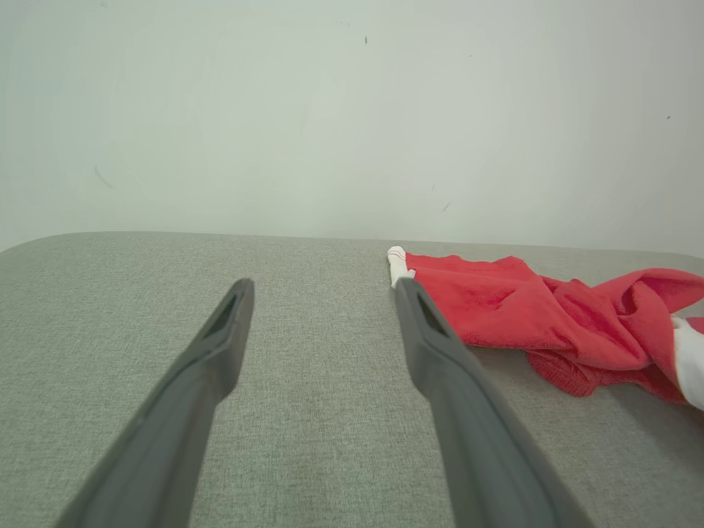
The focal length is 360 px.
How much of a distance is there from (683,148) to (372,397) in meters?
0.79

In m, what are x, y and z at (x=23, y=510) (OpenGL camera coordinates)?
(-0.151, -0.115, -0.145)

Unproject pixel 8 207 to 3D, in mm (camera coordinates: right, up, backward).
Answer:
(-543, 88, -497)

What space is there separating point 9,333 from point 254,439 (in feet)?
0.68

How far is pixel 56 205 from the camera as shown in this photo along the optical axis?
510 millimetres

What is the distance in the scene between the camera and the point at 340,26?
0.48 metres

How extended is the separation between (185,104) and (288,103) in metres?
0.15

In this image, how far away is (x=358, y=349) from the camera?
0.26 m

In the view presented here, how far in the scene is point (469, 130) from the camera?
58.2 centimetres

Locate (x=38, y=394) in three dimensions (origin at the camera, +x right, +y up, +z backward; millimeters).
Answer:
(-189, -79, -194)

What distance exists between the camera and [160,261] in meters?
0.34

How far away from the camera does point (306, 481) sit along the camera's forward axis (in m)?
0.18

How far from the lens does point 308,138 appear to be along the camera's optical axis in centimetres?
54.0

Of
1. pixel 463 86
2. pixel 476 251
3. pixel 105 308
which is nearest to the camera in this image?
pixel 105 308

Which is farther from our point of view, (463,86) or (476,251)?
(463,86)

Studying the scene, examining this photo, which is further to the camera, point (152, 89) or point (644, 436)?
point (152, 89)

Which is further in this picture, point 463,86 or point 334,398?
point 463,86

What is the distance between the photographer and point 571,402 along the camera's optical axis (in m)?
0.25

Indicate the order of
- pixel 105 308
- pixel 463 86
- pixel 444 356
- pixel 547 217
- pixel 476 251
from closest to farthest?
pixel 444 356 < pixel 105 308 < pixel 476 251 < pixel 463 86 < pixel 547 217

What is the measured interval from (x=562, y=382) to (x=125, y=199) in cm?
59.9

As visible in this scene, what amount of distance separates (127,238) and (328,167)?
1.020 ft

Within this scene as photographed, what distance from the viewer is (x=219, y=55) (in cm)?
46.7

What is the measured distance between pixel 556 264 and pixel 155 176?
1.877 feet
